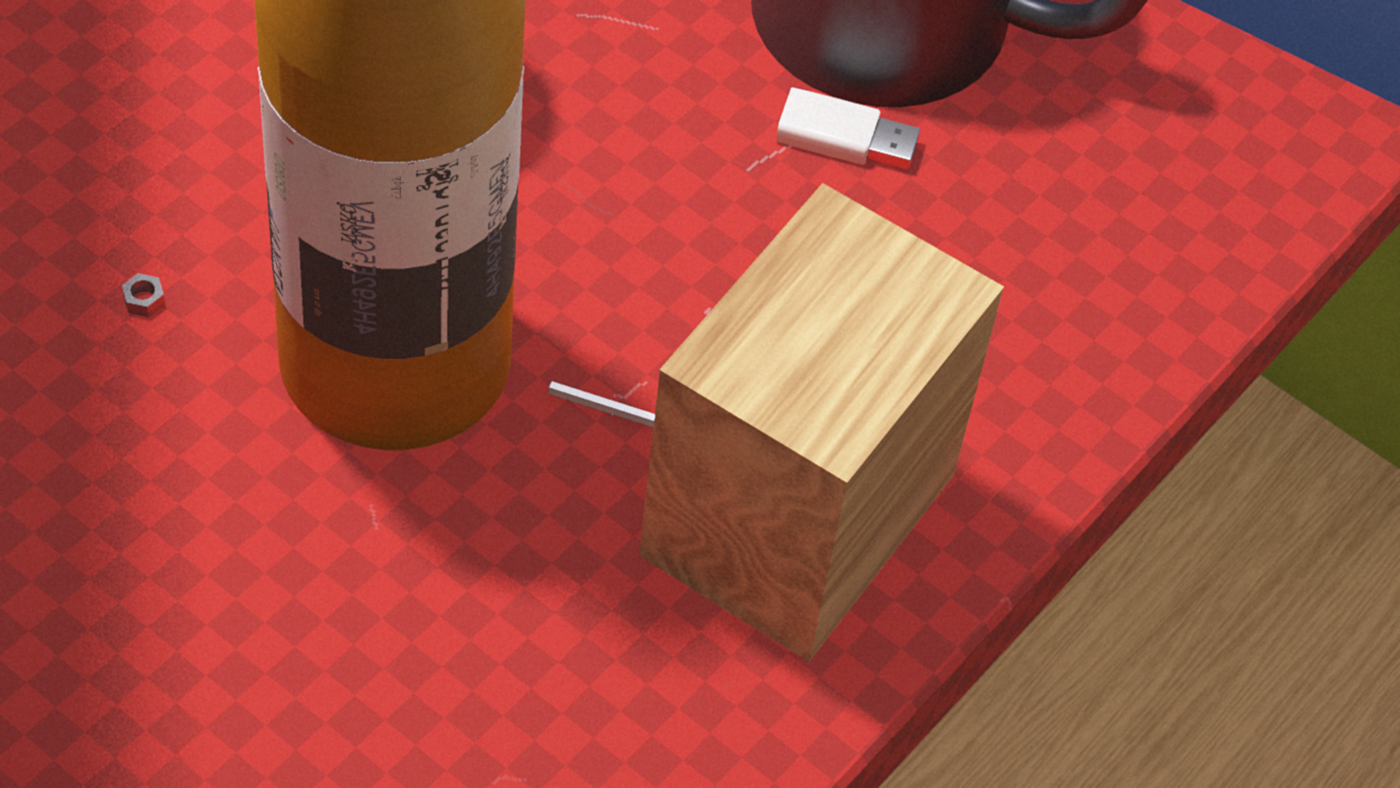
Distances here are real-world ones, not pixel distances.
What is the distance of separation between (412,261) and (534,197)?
118mm

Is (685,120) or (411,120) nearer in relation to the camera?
(411,120)

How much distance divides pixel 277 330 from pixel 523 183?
0.299 feet

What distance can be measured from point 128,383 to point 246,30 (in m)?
0.123

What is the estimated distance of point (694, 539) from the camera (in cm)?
72.8

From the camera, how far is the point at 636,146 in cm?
82.6

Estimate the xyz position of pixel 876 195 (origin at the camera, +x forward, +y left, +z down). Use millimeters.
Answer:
(822, -48, -54)

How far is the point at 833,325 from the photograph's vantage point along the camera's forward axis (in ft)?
2.281

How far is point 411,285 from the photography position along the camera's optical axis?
0.706 m

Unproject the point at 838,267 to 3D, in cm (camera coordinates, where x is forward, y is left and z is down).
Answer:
(70.5, -3.2, -3.0)

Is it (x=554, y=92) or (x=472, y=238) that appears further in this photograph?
(x=554, y=92)

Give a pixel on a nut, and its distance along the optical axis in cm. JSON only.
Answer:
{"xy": [143, 286], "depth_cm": 78.3}

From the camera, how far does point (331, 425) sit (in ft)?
2.493

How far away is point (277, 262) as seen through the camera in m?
0.727

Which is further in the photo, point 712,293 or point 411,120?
point 712,293

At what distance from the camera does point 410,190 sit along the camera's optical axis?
67.7 cm

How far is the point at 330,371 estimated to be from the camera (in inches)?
29.15

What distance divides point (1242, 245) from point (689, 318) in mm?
155
